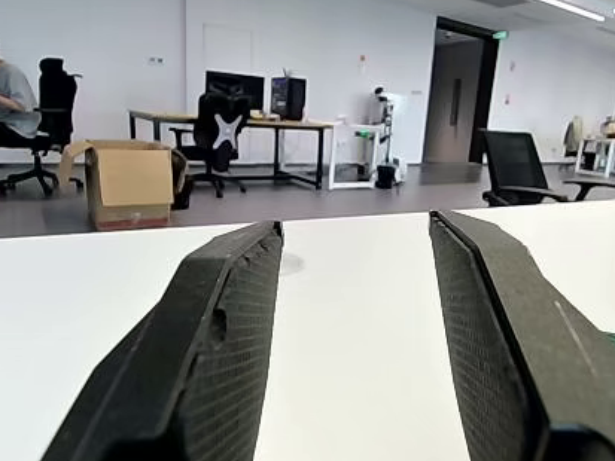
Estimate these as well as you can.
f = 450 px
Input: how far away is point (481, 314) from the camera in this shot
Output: 6.6cm.
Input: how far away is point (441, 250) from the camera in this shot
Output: 8.7cm.
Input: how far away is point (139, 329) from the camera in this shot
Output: 6.5cm.
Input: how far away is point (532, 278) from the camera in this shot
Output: 6.6cm.
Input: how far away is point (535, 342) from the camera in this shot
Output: 5.7cm.
